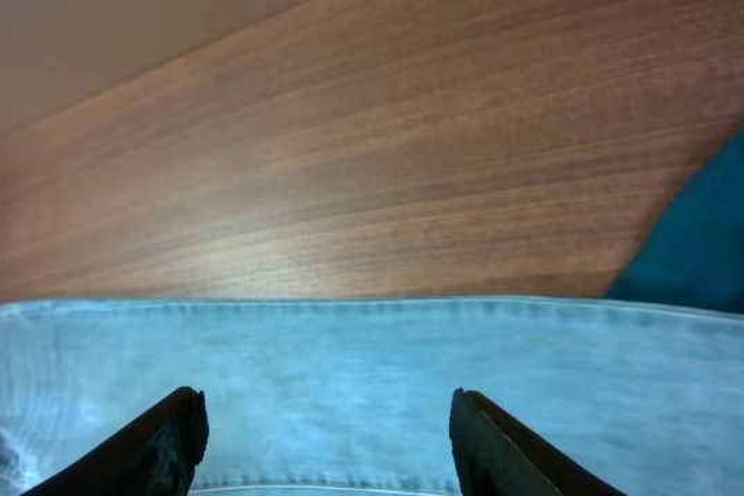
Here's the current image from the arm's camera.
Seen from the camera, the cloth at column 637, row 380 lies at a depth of 27.0 centimeters.
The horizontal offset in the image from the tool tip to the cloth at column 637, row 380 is 18.7 centimeters to the right.
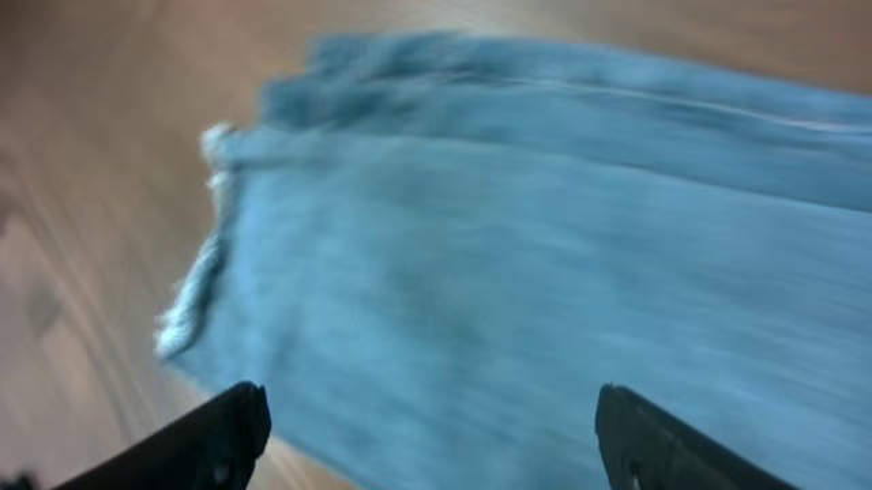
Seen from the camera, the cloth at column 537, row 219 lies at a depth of 21.0 centimeters.
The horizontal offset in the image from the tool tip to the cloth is 4.9 centimeters to the right.
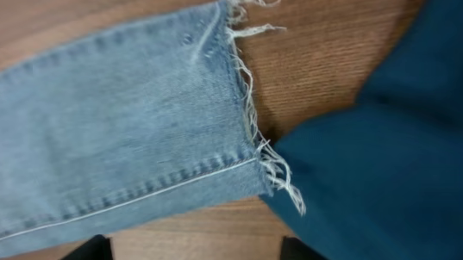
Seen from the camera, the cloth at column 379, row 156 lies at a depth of 15.0 centimeters.
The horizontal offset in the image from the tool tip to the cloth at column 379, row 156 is 9.9 centimeters to the right.
